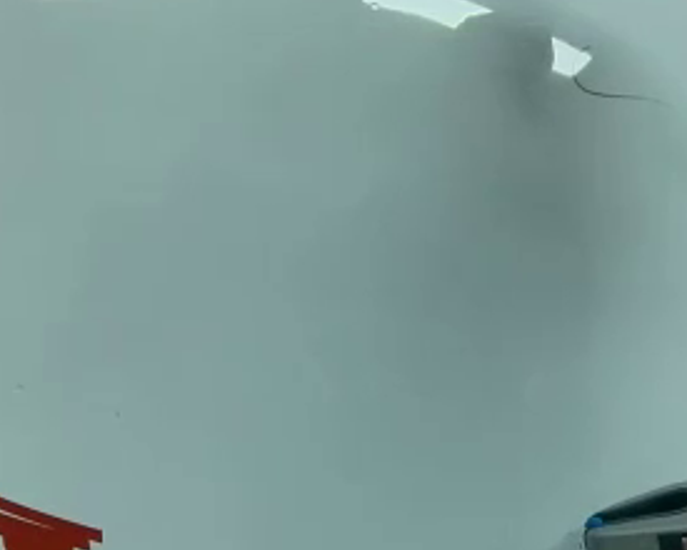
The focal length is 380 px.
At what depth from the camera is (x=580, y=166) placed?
288 millimetres

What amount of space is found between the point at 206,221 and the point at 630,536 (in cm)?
35.7

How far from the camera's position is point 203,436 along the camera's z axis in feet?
0.793

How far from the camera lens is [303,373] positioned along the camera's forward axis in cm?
25.1

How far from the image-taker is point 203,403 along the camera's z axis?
0.245 m

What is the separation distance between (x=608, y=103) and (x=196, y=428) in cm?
43.3

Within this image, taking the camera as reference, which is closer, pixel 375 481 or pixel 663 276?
pixel 375 481

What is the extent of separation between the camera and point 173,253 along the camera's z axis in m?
0.260

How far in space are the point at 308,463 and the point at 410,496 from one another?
80mm

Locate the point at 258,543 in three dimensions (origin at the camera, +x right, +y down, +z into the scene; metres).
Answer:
(-0.072, 0.184, 0.230)

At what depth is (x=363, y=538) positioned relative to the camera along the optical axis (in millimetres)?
232

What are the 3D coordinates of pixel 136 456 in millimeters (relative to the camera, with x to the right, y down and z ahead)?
(-150, 113, 238)

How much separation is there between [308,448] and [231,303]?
110mm

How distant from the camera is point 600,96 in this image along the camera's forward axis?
301mm

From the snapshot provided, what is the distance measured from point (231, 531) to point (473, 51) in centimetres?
41.1

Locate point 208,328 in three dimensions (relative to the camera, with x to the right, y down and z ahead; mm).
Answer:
(-89, 32, 253)

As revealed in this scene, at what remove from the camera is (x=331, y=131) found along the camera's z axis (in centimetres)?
27.8

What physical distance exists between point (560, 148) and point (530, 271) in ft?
0.369

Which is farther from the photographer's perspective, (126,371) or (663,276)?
(663,276)

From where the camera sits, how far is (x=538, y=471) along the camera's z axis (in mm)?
244

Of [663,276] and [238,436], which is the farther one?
[663,276]
